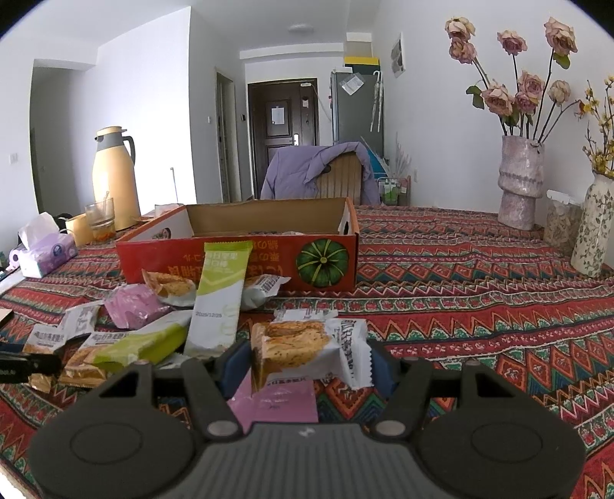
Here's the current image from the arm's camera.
<question>Can you estimate how far pixel (x=149, y=103) is from pixel (x=396, y=433), in feet? Format: JSON</question>
<answer>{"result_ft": 11.0}</answer>
<question>Tell me how far it is between pixel (x=395, y=84) and pixel (x=383, y=229). Use feet. Format: JSON</question>
<answer>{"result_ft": 7.4}</answer>
<question>the depth at pixel (x=396, y=433), in feet? Format: JSON</question>
<answer>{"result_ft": 0.2}</answer>
<question>camera to pixel (x=382, y=185) longer than camera to pixel (x=383, y=229)? Format: JSON</question>
<answer>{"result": true}</answer>
<question>For the log: distance between pixel (x=537, y=199) and pixel (x=99, y=93), in feet? Format: JSON</question>
<answer>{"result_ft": 13.0}</answer>
<question>depth of pixel (x=395, y=84)
Use feet. Format: JSON</question>
<answer>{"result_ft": 6.6}</answer>
<question>How far back from the lens is pixel (x=537, y=199), in feet? Format: JSON</question>
<answer>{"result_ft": 2.0}</answer>
<question>Pixel (x=149, y=103) — depth, in feet? Format: JSON</question>
<answer>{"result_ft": 7.4}</answer>
